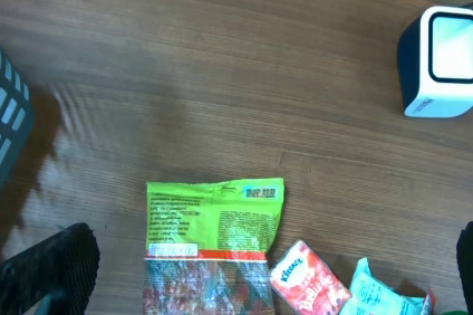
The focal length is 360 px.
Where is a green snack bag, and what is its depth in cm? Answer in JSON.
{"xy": [213, 220], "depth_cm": 36.4}
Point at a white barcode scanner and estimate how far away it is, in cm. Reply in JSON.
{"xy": [441, 45], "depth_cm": 43.0}
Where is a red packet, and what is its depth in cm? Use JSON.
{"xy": [305, 282], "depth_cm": 35.6}
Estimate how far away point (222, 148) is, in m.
0.419
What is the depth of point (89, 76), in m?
0.417
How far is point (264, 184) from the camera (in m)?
0.391
